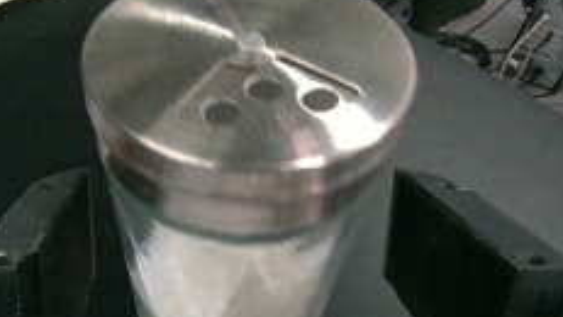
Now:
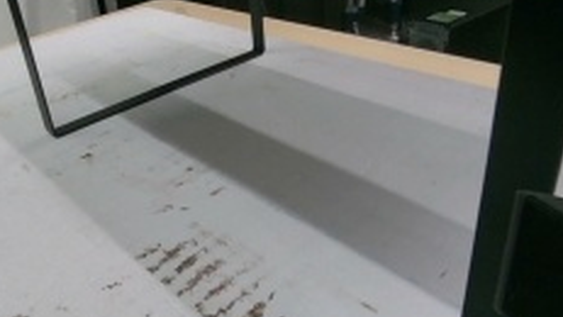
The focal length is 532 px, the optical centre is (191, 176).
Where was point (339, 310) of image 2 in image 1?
out of view
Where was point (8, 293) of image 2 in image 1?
out of view
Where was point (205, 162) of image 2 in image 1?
out of view
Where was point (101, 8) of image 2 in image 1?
out of view
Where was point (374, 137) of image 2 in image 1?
hidden
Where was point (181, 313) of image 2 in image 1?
out of view
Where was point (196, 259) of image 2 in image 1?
out of view
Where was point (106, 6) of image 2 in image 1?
out of view
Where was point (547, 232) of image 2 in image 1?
on the gripper
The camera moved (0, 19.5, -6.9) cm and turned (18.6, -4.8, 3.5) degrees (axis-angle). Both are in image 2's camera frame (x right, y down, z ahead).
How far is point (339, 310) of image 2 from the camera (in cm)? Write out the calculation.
Match in image 1: out of view, so can't triangulate
Depth ~ 21.9 cm
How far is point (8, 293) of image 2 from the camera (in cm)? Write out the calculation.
Match in image 1: out of view, so can't triangulate
Depth ~ 25.2 cm
